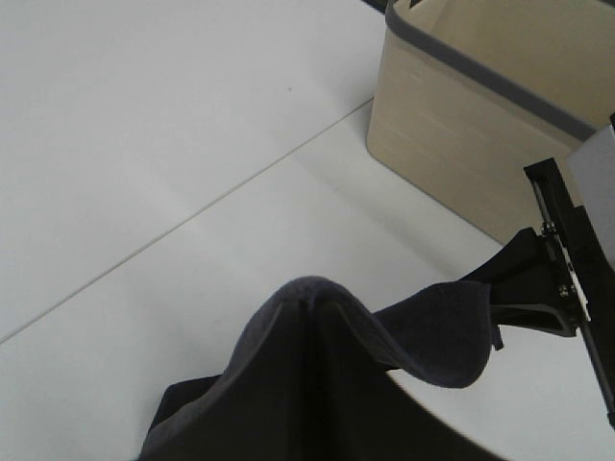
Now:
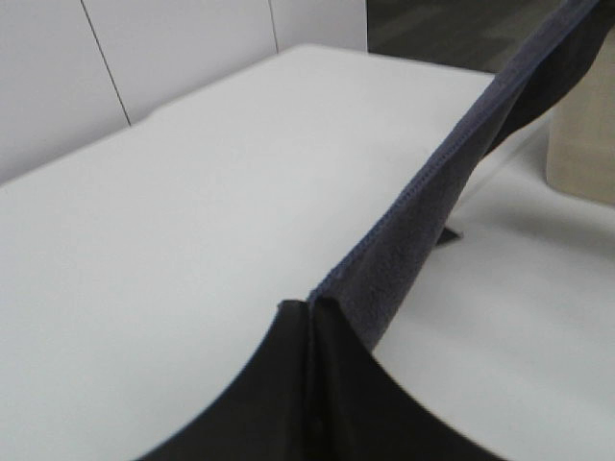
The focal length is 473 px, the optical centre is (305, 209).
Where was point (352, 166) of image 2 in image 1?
[211, 105]
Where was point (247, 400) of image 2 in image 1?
on the gripper
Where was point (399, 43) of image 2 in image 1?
out of view
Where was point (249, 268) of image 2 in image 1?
[97, 189]
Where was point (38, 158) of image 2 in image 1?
out of view
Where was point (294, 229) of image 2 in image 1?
[145, 158]
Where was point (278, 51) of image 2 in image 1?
out of view
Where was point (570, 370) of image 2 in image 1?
hidden
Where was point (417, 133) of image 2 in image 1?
[277, 83]
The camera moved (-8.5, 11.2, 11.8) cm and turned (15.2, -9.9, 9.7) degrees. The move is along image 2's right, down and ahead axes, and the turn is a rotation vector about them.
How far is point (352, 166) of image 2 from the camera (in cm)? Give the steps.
Match in image 1: (211, 105)
Lens distortion: small
Corrected for the turn = (211, 105) rotated by (-15.2, 9.9, -9.7) degrees = (290, 242)
Parallax in y = 242 - 166 = 76 px
Pixels from centre = 242 - 209 = 33 px
Depth = (focal length * move down - pixels from centre * move ahead) / parallax = (473 * 11.2 - 33 * 11.8) / 76 = (5297.6 - 389.4) / 76 = 4908.2 / 76 = 64.6 cm
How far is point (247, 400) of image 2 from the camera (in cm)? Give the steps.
Match in image 1: it moves with the camera, so can't triangulate
Estimated depth ≈ 7.4 cm
